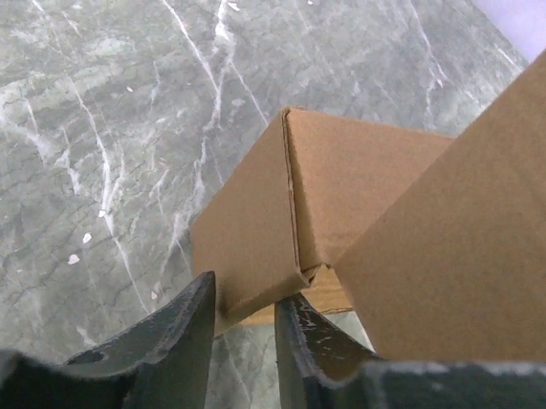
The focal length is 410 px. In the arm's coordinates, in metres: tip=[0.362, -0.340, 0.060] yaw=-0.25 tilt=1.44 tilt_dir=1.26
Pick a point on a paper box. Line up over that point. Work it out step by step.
Paper box: pixel (487, 233)
Spot straight below the gripper: (245, 280)
Offset right in the picture ≈ 0.014 m
Offset up in the picture ≈ -0.022 m (measured parallel to the ground, though from here the point appears above the landing spot)
Picture right, in the arm's axes = (cos(yaw), sin(yaw)) = (cos(-0.25), sin(-0.25)) = (0.969, -0.247)
Picture up, in the arm's axes = (-sin(yaw), cos(yaw)) = (0.247, 0.969)
Move = offset right × picture right + offset up × picture up = 0.014 × (0.969, -0.247) + (-0.022) × (0.247, 0.969) = (0.008, -0.025) m
New position = tip + move = (0.362, -0.340) + (0.008, -0.025) = (0.370, -0.365) m
Distance to move = √(0.008² + (-0.025)²) = 0.026 m
Lined up to begin with (within 0.02 m)? 0.026 ≥ 0.02, so no
